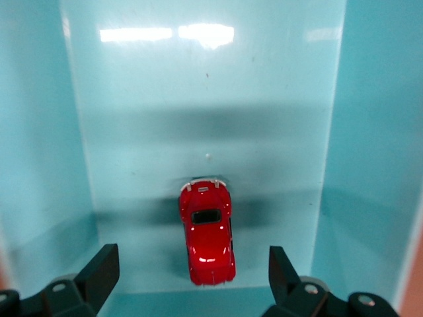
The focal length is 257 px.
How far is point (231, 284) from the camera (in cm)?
28.4
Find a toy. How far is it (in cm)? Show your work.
Location: (208, 238)
Opposite edges: (203, 178), (210, 285)
Size in pixels = √((210 - 203)² + (285 - 178)²) = 107 px
Real size ≈ 9.3 cm
Depth = focal length × real size / size in pixels = 257 × 9.3 / 107 = 22.3 cm
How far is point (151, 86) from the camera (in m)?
0.213
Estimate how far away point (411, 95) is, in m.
0.151
